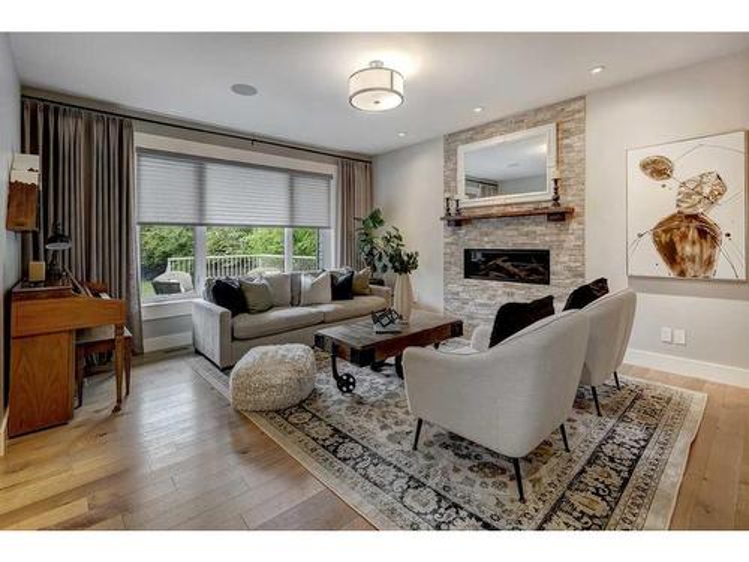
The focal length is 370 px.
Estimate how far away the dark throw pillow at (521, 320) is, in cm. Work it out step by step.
Edges: (490, 332), (554, 298)
True size ≈ 36.8 cm
Size in the image = √((554 - 490)² + (332 - 298)²) = 72 px
Distance = focal length × true size / size in the image = 370 × 36.8 / 72 = 189.1 cm
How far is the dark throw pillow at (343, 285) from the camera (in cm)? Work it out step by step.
Edges: (342, 271), (342, 300)
True size ≈ 37.4 cm
Size in the image = 300 - 271 = 29 px
Distance = focal length × true size / size in the image = 370 × 37.4 / 29 = 477.2 cm
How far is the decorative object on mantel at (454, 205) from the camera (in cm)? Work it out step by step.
Edges: (449, 196), (449, 217)
True size ≈ 27.5 cm
Size in the image = 217 - 196 = 21 px
Distance = focal length × true size / size in the image = 370 × 27.5 / 21 = 484.5 cm
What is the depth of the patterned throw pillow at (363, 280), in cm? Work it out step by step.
Edges: (363, 268), (361, 295)
True size ≈ 35.9 cm
Size in the image = √((363 - 361)² + (295 - 268)²) = 27 px
Distance = focal length × true size / size in the image = 370 × 35.9 / 27 = 492.0 cm
